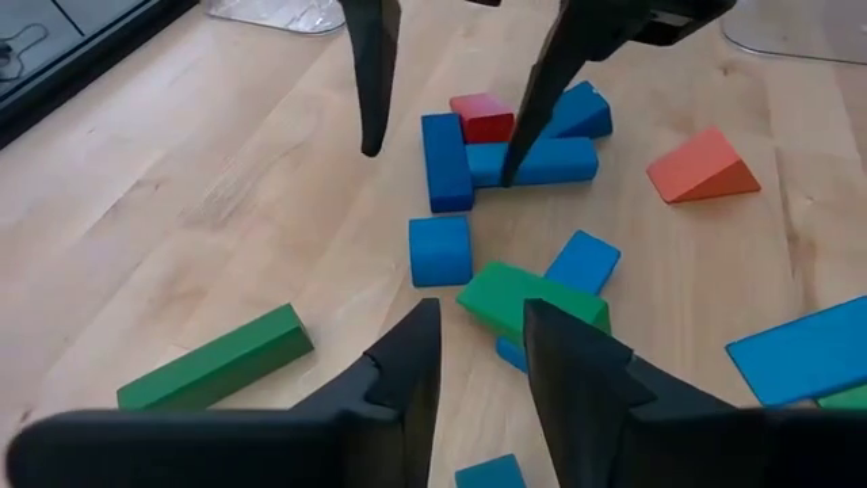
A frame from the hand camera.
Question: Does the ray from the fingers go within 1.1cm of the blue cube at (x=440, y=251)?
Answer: no

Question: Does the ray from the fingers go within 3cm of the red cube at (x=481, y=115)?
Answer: no

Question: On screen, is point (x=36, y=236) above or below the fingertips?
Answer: above

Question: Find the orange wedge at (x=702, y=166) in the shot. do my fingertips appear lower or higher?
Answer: lower

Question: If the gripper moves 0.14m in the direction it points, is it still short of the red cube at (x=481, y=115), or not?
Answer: yes

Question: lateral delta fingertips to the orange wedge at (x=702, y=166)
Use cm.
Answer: right by 13.7cm

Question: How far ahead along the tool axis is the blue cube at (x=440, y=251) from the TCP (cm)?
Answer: 10.7cm

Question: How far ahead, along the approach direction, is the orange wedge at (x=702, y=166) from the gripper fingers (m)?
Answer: 0.148m

